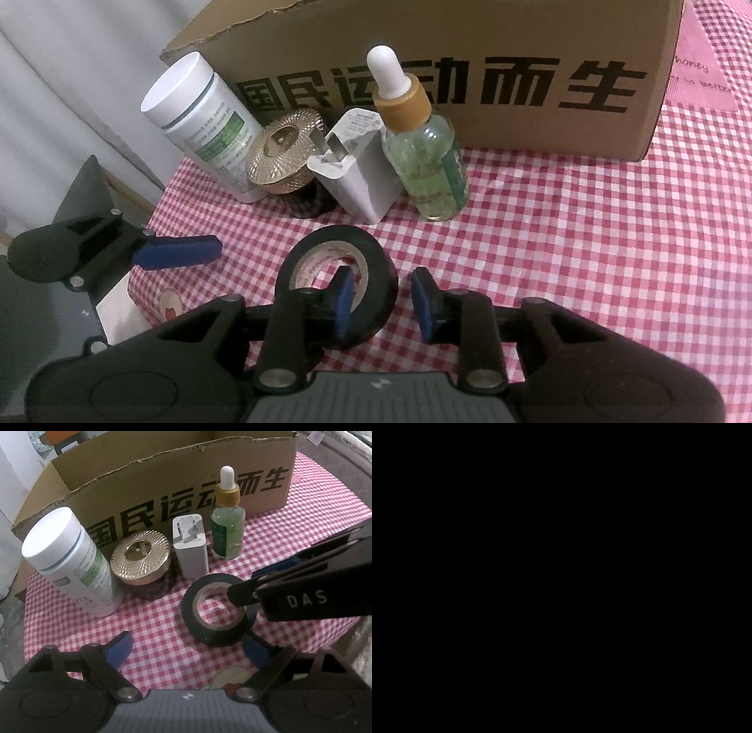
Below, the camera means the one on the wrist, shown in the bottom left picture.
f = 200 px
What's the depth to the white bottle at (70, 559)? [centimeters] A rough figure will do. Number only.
13
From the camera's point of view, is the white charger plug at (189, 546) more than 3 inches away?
yes
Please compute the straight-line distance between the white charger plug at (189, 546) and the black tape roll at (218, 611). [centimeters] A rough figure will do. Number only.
6
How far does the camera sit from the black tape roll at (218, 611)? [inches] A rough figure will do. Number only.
7
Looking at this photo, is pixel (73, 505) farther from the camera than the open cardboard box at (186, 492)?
no
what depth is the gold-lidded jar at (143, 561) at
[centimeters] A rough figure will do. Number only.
17
